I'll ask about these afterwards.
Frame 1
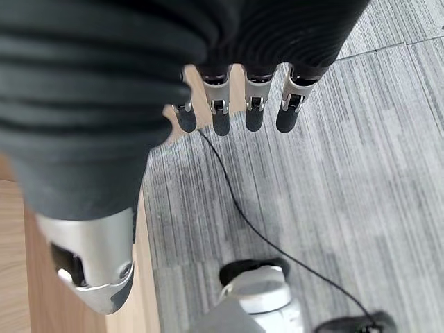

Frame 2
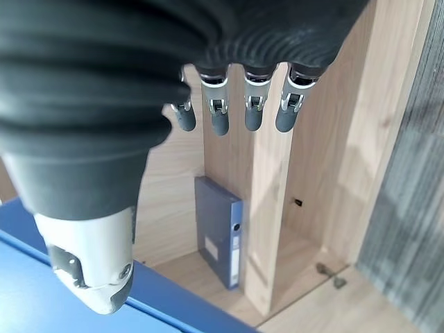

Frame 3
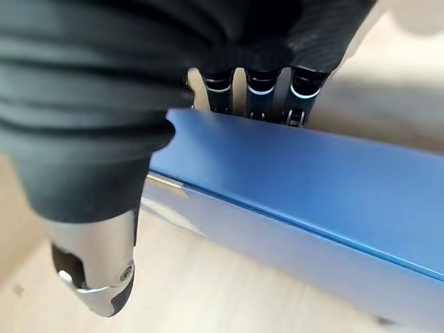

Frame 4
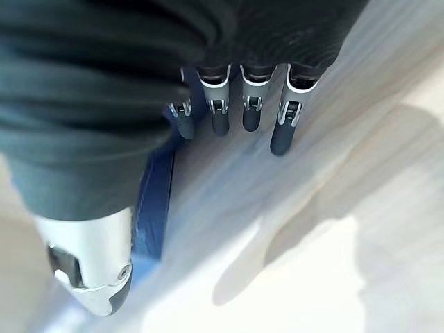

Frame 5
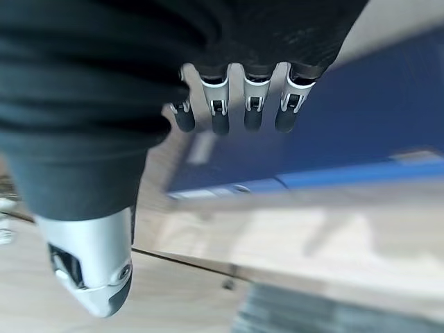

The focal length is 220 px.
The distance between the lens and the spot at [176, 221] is 48 centimetres.
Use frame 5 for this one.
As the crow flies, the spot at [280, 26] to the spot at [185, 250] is 41 centimetres.
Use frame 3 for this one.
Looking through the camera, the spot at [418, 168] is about 10 centimetres away.
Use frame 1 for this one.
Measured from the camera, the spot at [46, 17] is 8 centimetres away.
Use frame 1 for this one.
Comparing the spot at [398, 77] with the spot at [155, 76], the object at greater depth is the spot at [398, 77].
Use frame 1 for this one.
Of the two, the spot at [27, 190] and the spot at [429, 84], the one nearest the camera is the spot at [27, 190].
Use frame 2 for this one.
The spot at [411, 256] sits 64 centimetres from the camera.
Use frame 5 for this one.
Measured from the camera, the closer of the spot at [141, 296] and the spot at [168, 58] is the spot at [168, 58].
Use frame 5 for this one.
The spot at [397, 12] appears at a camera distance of 29 centimetres.
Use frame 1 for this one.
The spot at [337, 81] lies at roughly 60 centimetres from the camera.
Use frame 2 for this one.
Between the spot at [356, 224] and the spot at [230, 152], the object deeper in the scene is the spot at [356, 224].
